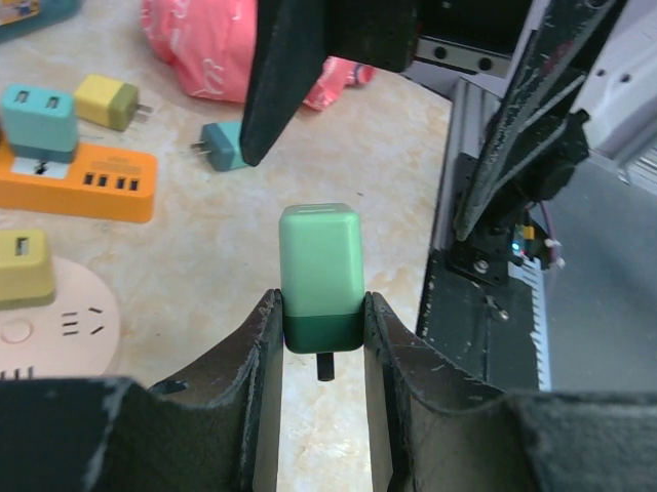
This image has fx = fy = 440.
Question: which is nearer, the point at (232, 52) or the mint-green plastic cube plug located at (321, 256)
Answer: The mint-green plastic cube plug located at (321, 256).

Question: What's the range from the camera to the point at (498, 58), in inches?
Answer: Approx. 7.3 in.

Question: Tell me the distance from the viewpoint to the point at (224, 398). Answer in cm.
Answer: Approx. 6.5 cm.

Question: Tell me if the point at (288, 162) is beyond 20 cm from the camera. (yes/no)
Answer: Yes.

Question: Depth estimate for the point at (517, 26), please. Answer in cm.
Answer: Approx. 18.2 cm.

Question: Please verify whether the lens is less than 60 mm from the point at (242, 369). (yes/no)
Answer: No.

